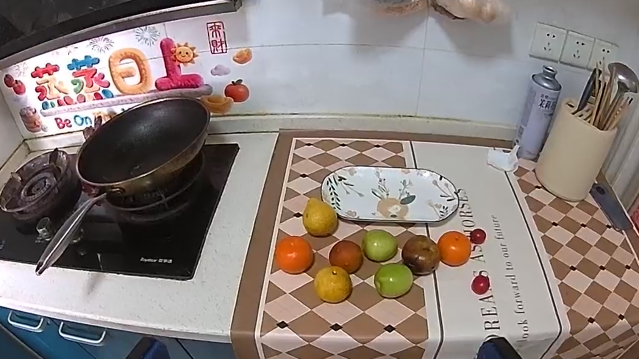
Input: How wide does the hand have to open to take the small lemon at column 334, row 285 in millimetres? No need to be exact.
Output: 59 millimeters
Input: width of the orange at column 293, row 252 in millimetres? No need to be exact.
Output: 66 millimeters
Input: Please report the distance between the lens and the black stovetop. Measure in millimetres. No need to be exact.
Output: 675 millimeters
